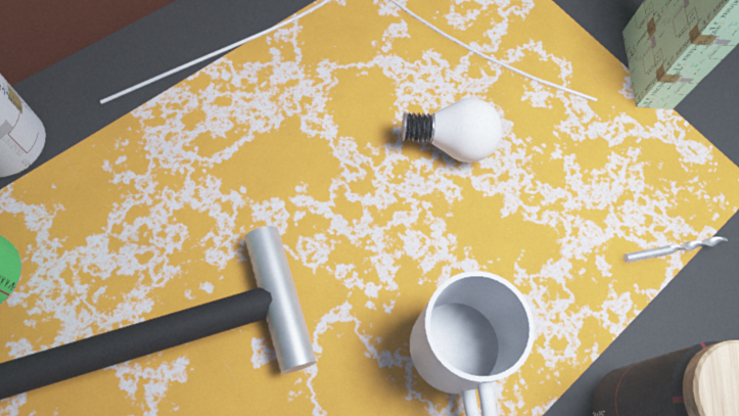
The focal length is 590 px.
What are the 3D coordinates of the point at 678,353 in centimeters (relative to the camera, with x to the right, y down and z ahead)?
(19.4, 9.1, 35.8)

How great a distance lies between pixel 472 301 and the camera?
1.488ft

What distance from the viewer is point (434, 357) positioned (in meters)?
0.378

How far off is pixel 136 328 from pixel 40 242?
11.7cm

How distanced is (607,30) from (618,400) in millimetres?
377

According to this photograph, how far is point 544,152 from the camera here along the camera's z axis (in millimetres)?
532

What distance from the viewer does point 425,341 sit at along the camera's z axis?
386mm

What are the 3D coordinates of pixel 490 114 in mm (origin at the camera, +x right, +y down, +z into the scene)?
(100, -77, 483)

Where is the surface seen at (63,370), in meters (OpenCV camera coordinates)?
(-0.210, 0.112, 0.414)

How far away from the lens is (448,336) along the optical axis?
457mm

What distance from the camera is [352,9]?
581mm

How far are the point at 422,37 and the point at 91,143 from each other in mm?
313

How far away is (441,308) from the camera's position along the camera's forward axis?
46.6cm

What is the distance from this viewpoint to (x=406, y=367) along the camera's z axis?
0.450m

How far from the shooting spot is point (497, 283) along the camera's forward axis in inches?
15.77
